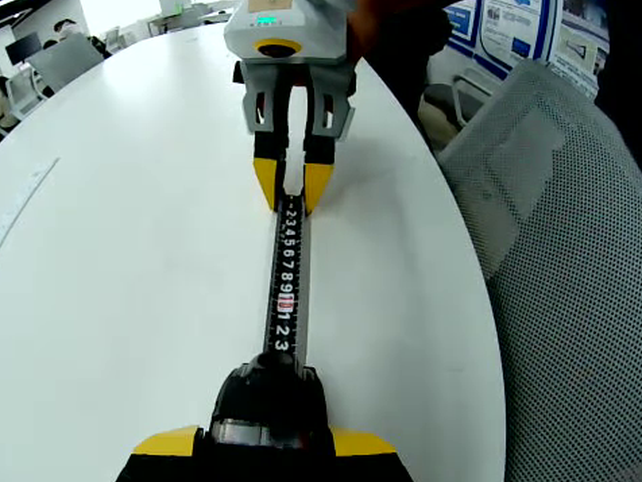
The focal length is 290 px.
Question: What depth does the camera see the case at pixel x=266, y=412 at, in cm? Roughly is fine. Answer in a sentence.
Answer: The case at pixel x=266, y=412 lies at roughly 8 centimetres from the camera.

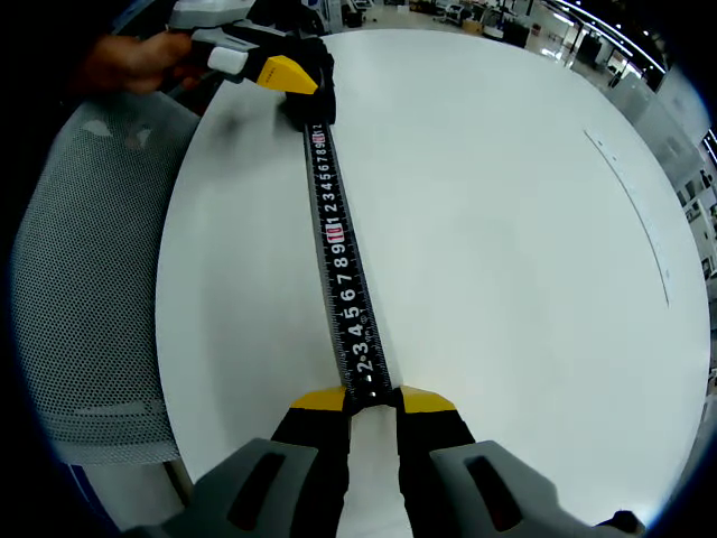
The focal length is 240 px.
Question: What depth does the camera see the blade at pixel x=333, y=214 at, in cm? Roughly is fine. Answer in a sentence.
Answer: The blade at pixel x=333, y=214 lies at roughly 15 centimetres from the camera.

